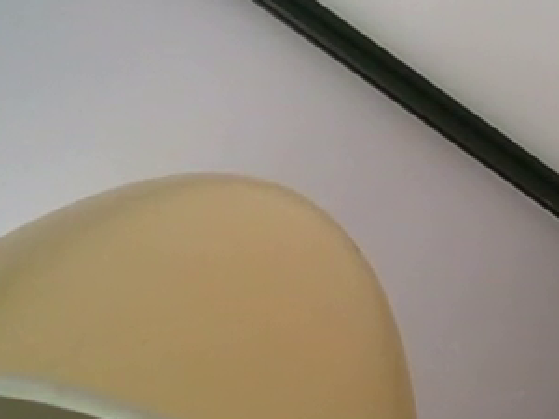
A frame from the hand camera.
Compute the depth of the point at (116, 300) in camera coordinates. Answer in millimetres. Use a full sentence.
Relative to the camera, the point at (116, 300) sits at a depth of 74 millimetres.

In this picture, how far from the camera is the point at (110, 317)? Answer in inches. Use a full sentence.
The camera sees the point at (110, 317) at a depth of 2.8 inches.

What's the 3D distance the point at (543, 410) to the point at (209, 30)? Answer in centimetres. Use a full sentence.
The point at (543, 410) and the point at (209, 30) sit about 50.4 centimetres from each other.

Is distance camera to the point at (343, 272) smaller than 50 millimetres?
no

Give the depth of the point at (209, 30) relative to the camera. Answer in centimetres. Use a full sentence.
The point at (209, 30) is at a depth of 75.9 centimetres.

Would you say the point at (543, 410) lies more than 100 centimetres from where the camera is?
no

